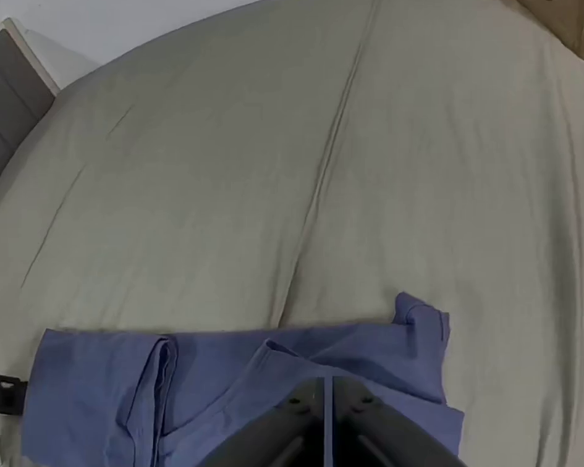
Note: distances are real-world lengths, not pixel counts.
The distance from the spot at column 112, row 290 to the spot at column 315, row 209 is 0.26 m.
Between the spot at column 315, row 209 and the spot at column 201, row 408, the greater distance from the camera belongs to the spot at column 315, row 209.
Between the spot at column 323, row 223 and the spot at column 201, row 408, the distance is 0.21 m.
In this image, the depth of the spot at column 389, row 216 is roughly 0.33 m.
